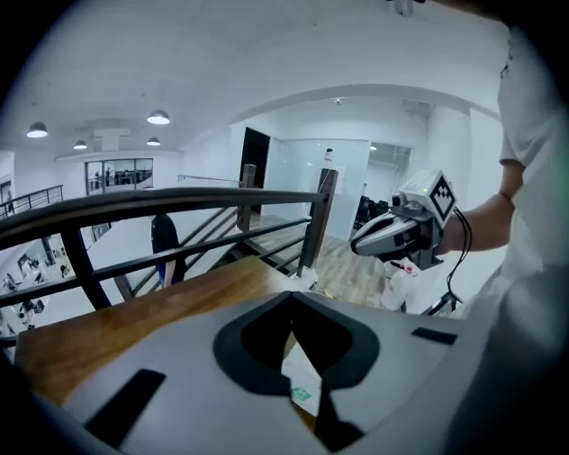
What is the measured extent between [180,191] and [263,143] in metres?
3.92

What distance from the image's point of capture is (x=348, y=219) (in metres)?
3.08

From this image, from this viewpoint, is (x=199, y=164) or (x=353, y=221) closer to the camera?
(x=353, y=221)

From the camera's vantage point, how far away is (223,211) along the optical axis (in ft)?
6.93

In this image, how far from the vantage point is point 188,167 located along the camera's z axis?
175.46 inches

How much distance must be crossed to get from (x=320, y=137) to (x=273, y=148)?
1.44 metres

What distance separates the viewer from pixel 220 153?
9.894ft

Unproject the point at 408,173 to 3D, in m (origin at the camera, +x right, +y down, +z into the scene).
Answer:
(2.935, -1.272, 2.431)

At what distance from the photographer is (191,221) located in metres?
1.74

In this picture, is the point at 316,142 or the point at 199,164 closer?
the point at 316,142

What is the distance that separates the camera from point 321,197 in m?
1.24

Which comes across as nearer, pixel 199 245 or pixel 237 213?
pixel 199 245

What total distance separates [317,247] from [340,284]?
0.62 metres

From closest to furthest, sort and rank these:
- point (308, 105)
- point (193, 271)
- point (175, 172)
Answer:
1. point (193, 271)
2. point (308, 105)
3. point (175, 172)

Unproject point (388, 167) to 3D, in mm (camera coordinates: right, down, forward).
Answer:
(3034, -1752, 3206)

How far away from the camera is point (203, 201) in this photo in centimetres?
43.9

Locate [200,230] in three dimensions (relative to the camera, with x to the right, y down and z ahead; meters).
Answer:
(-1.252, 0.048, 1.840)

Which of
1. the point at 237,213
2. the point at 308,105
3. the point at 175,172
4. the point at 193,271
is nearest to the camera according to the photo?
the point at 193,271

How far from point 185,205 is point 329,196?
1.28m

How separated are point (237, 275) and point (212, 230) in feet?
5.97

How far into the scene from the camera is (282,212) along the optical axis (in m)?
4.07

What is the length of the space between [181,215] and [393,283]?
278.5 cm

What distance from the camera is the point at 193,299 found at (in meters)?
0.33
